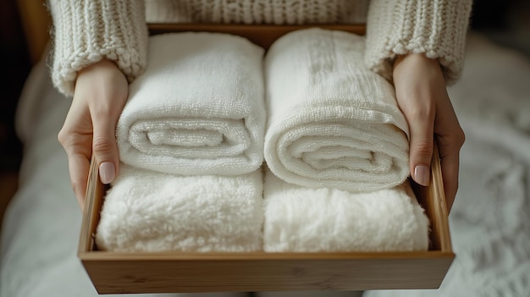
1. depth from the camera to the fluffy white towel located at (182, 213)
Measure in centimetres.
72.2
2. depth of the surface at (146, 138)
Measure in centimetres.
76.3
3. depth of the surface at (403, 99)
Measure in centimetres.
78.8
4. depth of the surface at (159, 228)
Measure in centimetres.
72.1
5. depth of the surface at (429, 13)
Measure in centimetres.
82.3
